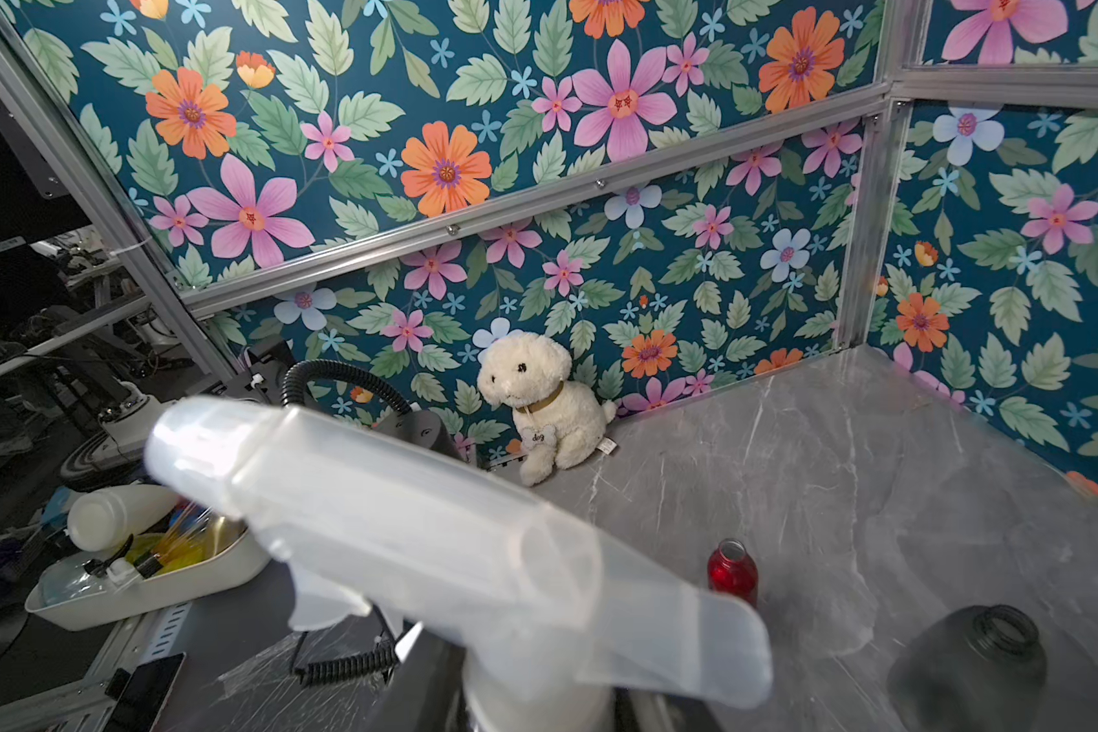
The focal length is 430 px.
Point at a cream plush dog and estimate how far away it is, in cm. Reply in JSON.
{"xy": [561, 419], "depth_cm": 68.5}
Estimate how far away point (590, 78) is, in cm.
55.5
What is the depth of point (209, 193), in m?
0.546
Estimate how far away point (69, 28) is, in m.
0.456
